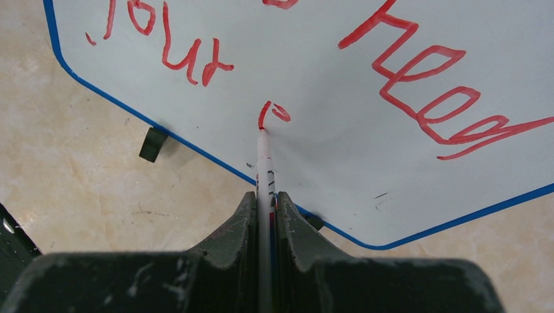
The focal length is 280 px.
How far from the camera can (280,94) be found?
166 millimetres

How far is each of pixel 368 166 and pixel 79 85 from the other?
9.47 inches

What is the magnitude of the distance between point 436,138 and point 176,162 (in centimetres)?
20.3

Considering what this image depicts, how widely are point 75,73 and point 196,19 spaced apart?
12.4 centimetres

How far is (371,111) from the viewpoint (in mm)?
154

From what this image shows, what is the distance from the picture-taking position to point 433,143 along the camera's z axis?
0.513ft

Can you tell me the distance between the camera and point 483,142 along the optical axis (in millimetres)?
146

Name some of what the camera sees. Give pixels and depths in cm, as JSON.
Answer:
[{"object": "white marker pen", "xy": [264, 167], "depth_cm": 15.5}, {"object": "short new red stroke", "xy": [262, 117], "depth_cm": 18.3}]

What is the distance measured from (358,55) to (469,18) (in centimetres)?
4.4

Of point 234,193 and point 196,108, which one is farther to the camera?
point 234,193

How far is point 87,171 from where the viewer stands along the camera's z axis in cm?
24.3

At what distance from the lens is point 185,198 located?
0.841 feet

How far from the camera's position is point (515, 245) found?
1.013 ft

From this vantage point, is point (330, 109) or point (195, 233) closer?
point (330, 109)

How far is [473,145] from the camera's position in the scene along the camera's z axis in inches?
5.89

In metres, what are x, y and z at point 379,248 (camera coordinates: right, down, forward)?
(0.092, 0.081, 0.251)

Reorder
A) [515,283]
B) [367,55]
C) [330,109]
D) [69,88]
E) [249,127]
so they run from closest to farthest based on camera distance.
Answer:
[367,55], [330,109], [249,127], [69,88], [515,283]

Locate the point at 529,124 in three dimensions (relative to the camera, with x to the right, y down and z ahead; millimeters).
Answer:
(120, -16, 132)
